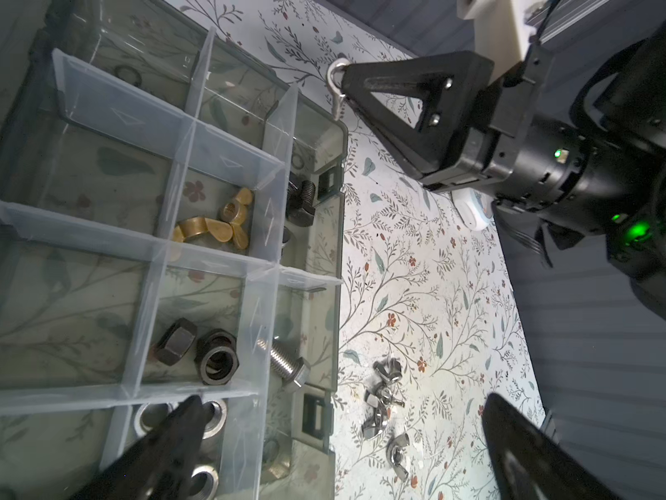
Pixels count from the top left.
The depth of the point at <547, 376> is 0.601 m.
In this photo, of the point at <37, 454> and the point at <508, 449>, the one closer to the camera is the point at <508, 449>.
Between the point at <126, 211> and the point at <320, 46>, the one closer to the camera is the point at <126, 211>.
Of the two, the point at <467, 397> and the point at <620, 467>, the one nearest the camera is the point at <467, 397>.
